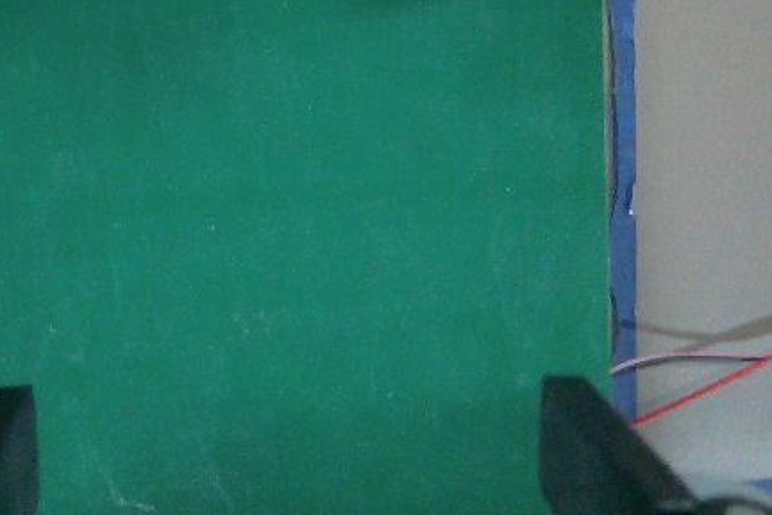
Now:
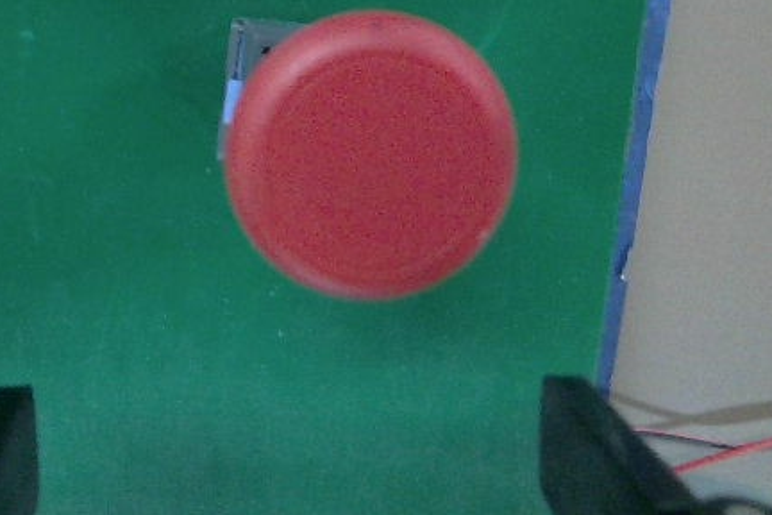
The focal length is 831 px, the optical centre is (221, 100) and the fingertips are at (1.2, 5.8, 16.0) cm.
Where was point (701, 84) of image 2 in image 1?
[677, 18]
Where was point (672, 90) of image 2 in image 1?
[651, 29]
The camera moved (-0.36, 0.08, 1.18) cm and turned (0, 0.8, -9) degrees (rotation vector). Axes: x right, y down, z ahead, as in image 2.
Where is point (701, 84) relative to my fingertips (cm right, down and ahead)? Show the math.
Match in image 1: (677, 18)
Lens distortion: small
Corrected for the turn = (677, 18) rotated by (0, -0.8, 9) degrees = (669, 90)
Disparity in x = 669 − 701 = -32 px
Pixels from centre = 669 − 221 = 448 px
Depth = (focal length × move right − pixels from centre × move ahead) / disparity = (831 × (-0.36) − 448 × 1.18) / (-32) = (-299.16 − 528.64) / (-32) = -827.8 / (-32) = 25.9 cm
Right of the camera = (x − centre x) × depth / focal length = (701 − 221) × 25.9 / 831 = 15.0 cm
Down from the camera = (y − centre y) × depth / focal length = (84 − 100) × 25.9 / 831 = -0.5 cm
From the fingertips = (right, down, depth) − fingertips = (15.0, -0.5, 25.9) − (1.2, 5.8, 16.0) = (13.8, -6.3, 9.9) cm
Between the fingers? no
